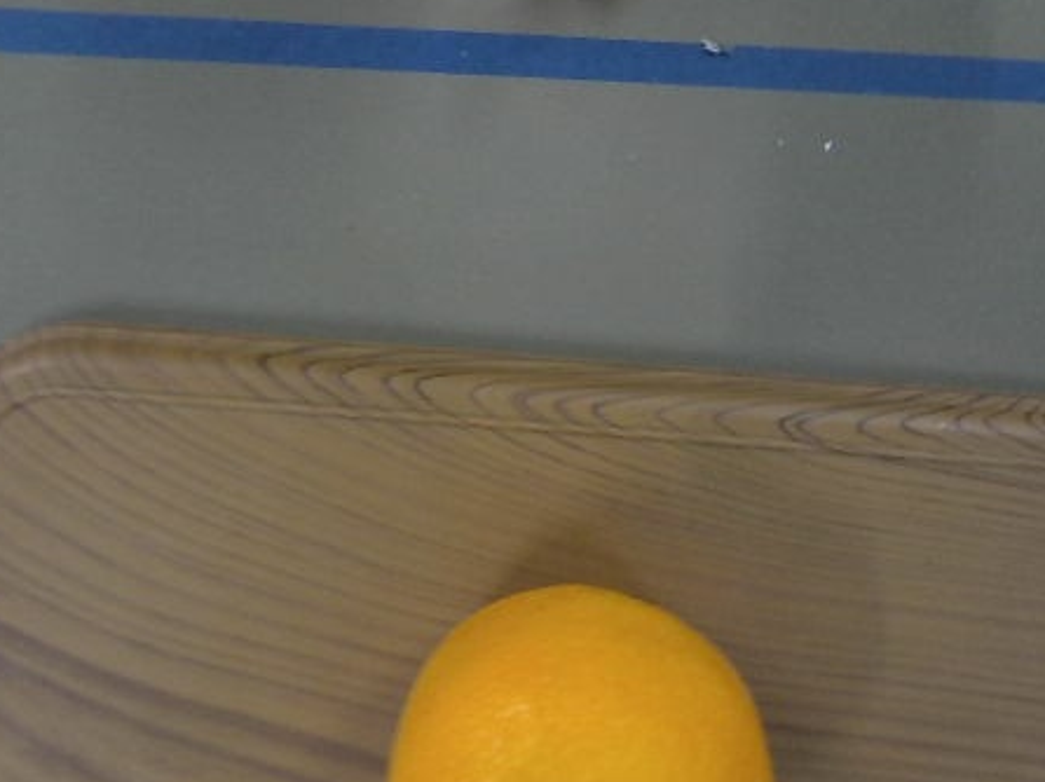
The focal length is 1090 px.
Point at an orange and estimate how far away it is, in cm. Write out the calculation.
Location: (572, 696)
Opposite edges: (408, 696), (750, 696)
Size in the image = 750 - 408 = 342 px
Physical size ≈ 6.4 cm
Depth = focal length · physical size / size in the image = 1090 · 6.4 / 342 = 20.4 cm
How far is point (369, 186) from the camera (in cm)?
25.1
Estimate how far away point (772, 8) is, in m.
0.256
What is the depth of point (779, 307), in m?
0.255
